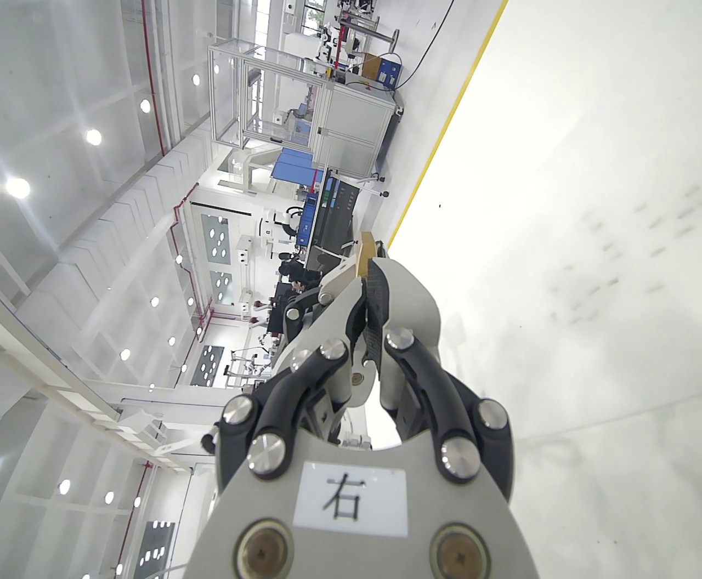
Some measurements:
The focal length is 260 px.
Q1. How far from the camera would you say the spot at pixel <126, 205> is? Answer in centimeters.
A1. 332.0 cm

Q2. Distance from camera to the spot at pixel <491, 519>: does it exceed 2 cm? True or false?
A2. true

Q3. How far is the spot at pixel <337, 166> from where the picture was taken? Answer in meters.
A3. 3.194 m

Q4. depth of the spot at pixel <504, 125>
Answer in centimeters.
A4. 27.4 cm

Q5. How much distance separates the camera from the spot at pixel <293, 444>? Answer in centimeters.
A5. 6.1 cm

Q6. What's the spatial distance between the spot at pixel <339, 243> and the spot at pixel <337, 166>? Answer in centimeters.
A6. 94.5 cm

